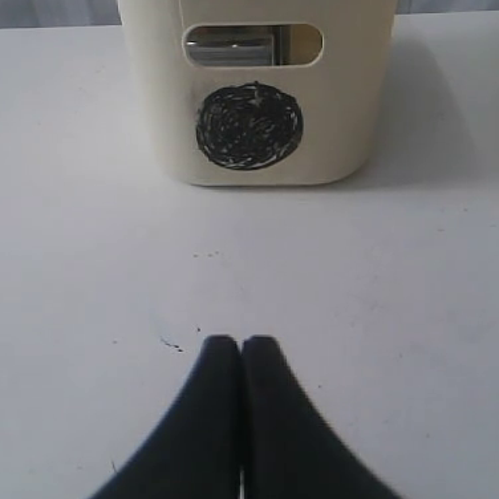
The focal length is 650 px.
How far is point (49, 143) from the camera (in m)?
0.505
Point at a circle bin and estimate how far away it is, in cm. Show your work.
Location: (255, 120)
Endpoints: (129, 53), (388, 53)
Apparent size = 388 - 129 = 259 px
Physical size ≈ 15.7 cm
Distance = focal length · physical size / apparent size = 650 · 15.7 / 259 = 39.4 cm
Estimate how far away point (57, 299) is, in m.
0.360
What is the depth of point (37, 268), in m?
0.382
